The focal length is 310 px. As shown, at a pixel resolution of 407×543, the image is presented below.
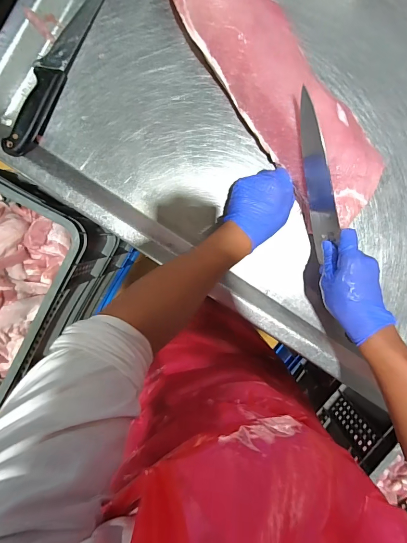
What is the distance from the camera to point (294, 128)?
1.427ft

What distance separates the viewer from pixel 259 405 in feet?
1.26

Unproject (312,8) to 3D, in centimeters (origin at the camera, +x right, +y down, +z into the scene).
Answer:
(16.4, -39.2, 45.9)

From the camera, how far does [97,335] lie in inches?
11.18

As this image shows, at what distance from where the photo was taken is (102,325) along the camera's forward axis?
29.2 cm

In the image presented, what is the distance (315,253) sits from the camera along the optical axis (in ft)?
1.62

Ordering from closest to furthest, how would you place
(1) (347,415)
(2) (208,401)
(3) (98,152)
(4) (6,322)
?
(2) (208,401), (3) (98,152), (4) (6,322), (1) (347,415)

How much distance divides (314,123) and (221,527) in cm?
41.9

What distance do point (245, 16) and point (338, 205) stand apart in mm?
286

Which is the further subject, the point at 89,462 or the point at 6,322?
the point at 6,322

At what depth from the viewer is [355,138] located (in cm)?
44.5

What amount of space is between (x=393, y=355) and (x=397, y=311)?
0.18 m

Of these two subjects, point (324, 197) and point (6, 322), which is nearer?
point (324, 197)

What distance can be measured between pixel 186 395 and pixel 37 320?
0.36 metres

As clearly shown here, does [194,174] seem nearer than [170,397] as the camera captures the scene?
No

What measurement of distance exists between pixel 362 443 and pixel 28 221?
0.94 metres

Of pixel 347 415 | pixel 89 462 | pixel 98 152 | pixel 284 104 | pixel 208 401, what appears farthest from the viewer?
pixel 347 415

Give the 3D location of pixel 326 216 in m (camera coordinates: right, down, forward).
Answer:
(0.175, -0.079, 0.444)

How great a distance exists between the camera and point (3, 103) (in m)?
0.46

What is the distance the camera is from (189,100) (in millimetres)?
476

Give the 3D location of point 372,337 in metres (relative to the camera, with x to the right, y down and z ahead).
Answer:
(0.208, 0.081, 0.393)

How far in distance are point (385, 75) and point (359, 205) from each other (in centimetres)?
21.3

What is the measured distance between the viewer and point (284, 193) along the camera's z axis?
0.43m
